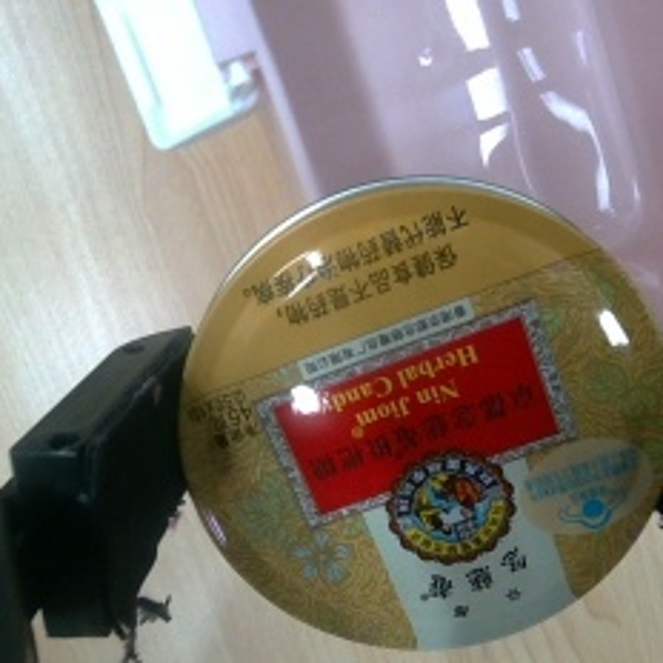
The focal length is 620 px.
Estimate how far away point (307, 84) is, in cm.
24.9
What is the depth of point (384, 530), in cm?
8.3
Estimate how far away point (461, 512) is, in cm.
8.2
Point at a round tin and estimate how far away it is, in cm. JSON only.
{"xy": [427, 390], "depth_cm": 7.9}
